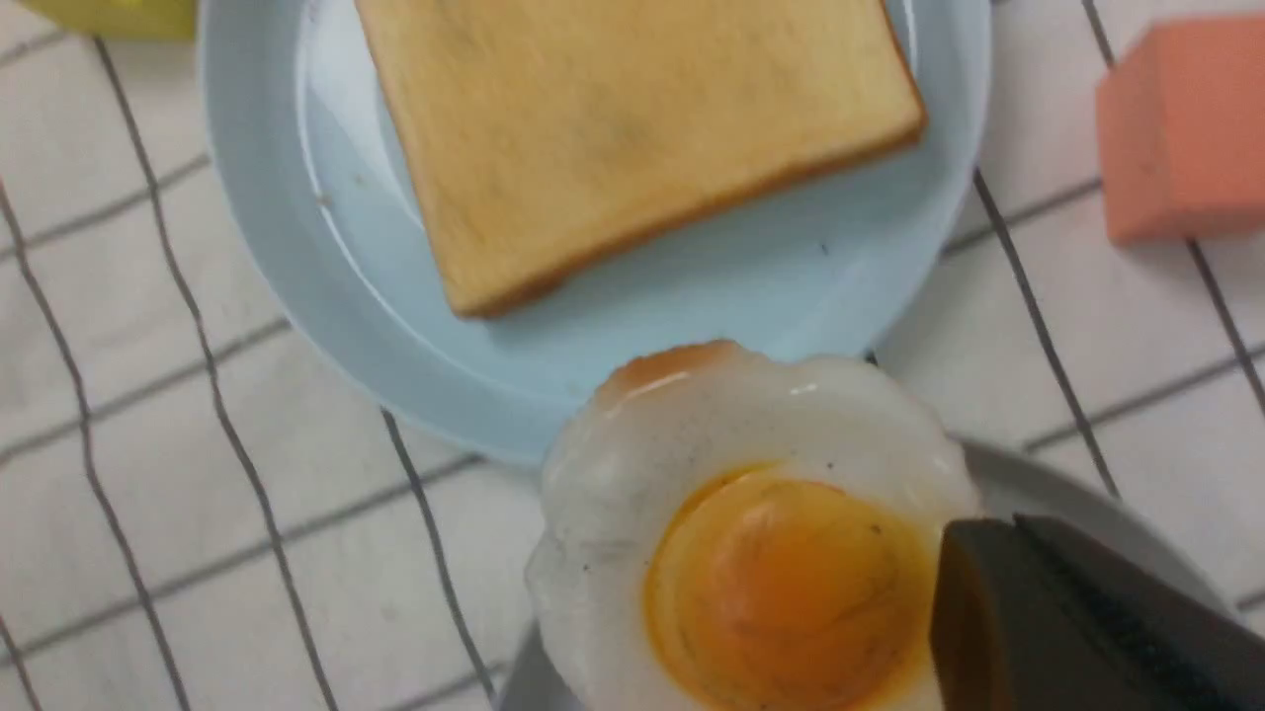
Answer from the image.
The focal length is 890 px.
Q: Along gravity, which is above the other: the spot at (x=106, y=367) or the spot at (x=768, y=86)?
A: spot at (x=768, y=86)
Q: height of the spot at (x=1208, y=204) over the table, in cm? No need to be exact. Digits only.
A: 3
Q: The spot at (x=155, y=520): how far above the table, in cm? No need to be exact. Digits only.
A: 0
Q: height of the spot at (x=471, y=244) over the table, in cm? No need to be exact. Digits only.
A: 2
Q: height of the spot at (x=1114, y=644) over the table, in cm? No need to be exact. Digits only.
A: 14
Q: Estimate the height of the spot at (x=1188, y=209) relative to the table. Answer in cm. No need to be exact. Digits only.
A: 3
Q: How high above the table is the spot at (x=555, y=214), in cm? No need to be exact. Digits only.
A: 2
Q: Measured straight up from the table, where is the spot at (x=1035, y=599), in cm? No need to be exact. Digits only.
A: 14
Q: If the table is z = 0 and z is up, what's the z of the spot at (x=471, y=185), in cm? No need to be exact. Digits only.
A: 2
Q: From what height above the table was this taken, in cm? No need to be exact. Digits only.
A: 22
